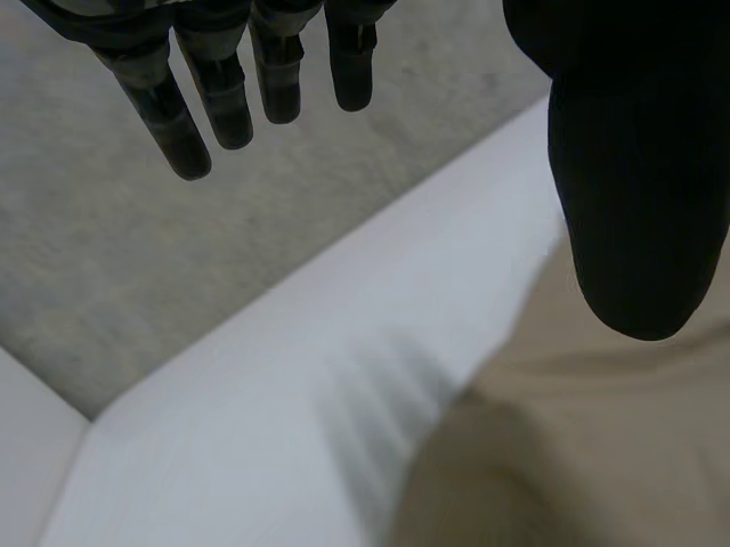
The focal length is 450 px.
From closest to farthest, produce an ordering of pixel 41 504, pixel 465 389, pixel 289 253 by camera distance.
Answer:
pixel 465 389
pixel 41 504
pixel 289 253

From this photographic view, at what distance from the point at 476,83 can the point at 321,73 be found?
0.791ft

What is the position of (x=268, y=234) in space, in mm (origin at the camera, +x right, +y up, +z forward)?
(-142, 63, 651)

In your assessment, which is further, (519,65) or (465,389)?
(519,65)

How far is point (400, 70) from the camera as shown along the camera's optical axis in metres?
0.642

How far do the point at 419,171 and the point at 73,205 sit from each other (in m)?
0.478

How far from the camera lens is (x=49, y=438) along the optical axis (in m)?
0.544

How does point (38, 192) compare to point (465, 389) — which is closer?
point (465, 389)

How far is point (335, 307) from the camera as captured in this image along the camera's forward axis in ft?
1.658

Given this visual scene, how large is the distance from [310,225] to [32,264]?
365 mm

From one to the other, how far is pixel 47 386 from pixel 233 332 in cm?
26.1

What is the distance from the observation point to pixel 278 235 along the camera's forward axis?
2.152ft

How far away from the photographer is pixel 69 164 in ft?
1.811

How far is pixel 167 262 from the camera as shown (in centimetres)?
62.0

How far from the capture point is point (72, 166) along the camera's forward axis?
55.4cm

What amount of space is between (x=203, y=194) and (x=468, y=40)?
44.5 centimetres

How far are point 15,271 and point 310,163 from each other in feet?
1.338

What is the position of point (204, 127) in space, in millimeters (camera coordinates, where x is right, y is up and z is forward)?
(-211, 197, 583)

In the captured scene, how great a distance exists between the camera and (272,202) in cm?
63.9

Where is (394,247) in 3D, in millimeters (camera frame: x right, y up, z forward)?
(34, 36, 553)

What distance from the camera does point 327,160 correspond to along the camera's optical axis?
647 millimetres

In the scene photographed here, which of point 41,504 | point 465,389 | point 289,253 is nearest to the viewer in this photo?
point 465,389
